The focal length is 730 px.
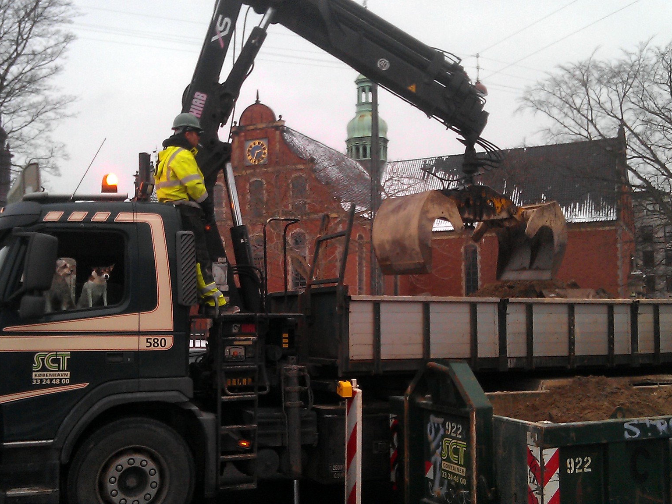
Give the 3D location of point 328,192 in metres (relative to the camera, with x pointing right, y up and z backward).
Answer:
(-0.31, 2.48, -30.72)

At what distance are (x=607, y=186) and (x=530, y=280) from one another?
25.4 meters

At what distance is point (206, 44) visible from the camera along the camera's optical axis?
27.6 feet

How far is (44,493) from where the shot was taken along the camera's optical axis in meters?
5.40

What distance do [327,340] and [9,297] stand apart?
2859 mm

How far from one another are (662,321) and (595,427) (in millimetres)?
3796

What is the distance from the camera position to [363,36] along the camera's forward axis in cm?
896

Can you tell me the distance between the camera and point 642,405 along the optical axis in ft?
20.8

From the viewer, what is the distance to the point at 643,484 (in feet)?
18.0

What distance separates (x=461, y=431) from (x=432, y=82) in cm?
495

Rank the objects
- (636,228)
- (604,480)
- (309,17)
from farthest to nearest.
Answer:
(636,228)
(309,17)
(604,480)

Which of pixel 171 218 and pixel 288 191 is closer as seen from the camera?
pixel 171 218

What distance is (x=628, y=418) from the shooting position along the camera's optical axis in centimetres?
560

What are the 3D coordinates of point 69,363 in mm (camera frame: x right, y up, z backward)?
(-2069, -865, -5645)

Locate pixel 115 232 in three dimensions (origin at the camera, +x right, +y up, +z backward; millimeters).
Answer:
(-1810, 160, -5975)

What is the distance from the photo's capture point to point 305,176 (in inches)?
1314

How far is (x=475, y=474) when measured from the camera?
18.0ft

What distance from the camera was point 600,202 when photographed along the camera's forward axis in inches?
1738

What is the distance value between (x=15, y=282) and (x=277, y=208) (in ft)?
78.7

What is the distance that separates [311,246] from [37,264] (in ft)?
89.3

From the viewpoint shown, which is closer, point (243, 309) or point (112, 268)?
point (112, 268)

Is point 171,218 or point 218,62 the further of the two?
point 218,62

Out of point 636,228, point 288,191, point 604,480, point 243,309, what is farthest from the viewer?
point 636,228
